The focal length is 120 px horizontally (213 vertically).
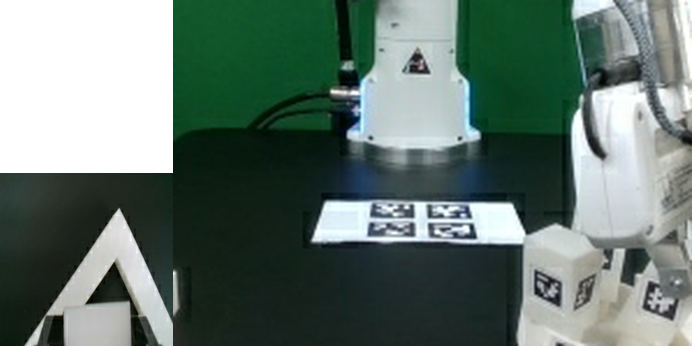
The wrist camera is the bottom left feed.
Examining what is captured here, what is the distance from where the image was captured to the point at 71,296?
0.410ft

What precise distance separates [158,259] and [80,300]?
0.10m

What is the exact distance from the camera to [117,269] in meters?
0.15

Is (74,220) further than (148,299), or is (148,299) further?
(74,220)

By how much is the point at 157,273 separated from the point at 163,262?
0.035 ft

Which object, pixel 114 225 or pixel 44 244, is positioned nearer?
pixel 114 225

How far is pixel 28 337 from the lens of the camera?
0.16 m

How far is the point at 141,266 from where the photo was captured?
0.412 ft

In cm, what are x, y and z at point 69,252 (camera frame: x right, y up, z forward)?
(-2.4, 0.4, 15.4)

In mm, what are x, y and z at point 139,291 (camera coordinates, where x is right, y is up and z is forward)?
(53, -19, 126)

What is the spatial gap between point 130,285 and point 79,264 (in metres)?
0.06

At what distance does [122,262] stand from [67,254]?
68 millimetres

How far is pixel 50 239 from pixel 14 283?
56mm

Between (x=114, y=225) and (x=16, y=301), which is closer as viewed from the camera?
(x=114, y=225)

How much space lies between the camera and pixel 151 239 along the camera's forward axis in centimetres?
15.4

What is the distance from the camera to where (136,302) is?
5.15 inches

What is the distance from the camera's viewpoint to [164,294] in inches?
6.13

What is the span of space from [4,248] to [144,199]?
7.06 inches

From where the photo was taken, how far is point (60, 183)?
0.15 metres

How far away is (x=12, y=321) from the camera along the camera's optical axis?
6.16 inches

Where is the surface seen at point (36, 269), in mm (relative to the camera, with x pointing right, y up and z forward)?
(-65, -8, 155)
